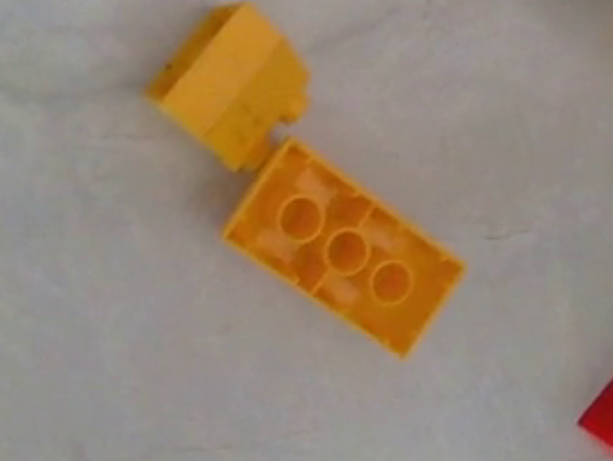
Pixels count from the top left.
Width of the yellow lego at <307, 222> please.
approx. 30 mm
